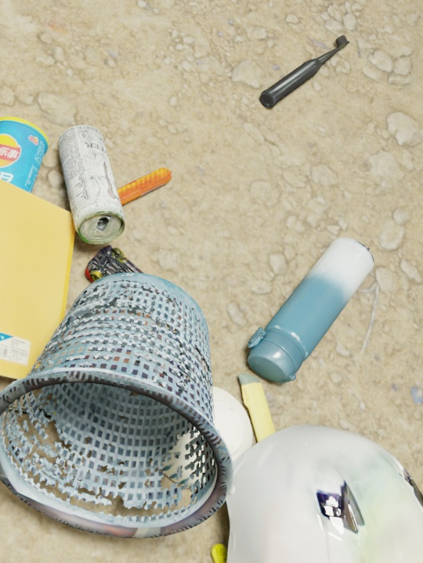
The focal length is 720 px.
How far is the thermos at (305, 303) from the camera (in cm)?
89.5
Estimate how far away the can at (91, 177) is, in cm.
84.6
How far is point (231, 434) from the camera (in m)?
0.76
